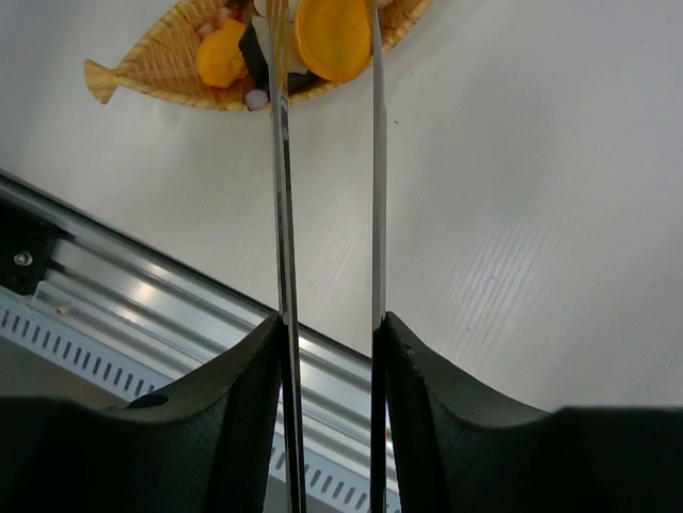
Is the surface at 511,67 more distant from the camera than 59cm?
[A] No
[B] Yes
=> A
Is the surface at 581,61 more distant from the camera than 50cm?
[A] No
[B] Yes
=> A
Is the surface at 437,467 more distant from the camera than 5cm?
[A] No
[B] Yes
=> B
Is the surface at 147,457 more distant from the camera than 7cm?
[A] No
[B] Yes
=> A
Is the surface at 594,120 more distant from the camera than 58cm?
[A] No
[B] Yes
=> A
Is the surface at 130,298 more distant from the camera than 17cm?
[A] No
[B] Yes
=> B
